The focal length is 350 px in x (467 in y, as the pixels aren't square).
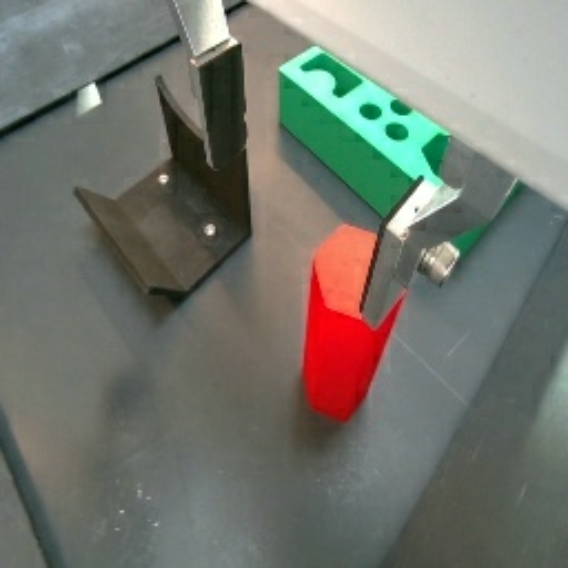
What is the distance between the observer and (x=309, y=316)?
0.691 feet

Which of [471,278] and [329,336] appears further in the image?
[471,278]

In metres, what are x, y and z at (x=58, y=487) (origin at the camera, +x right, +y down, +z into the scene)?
(-0.147, 0.103, 0.230)

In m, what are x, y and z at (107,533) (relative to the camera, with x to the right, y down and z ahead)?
(-0.108, 0.119, 0.218)

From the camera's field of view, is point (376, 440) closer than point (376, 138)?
Yes

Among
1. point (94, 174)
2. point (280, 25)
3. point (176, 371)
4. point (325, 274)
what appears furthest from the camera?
point (280, 25)

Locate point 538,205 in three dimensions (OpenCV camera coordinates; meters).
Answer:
(0.263, -0.059, 0.346)

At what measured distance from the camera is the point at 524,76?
56 mm

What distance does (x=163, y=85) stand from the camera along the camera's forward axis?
0.32 meters

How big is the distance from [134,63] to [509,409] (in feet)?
1.70

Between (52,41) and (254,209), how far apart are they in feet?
1.03

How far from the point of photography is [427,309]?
0.29m

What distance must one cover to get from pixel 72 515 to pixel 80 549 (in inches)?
0.69

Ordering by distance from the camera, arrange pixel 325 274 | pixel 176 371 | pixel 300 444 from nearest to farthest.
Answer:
pixel 325 274, pixel 300 444, pixel 176 371

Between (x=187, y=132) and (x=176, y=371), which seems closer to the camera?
(x=176, y=371)

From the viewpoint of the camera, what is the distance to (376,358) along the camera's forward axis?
20.7cm

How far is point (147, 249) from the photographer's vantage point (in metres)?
0.30

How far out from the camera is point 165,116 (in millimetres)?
337

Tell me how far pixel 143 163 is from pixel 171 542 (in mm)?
287

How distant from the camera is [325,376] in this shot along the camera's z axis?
0.706ft

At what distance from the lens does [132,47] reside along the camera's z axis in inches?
18.36

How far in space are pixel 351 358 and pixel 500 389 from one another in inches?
4.90
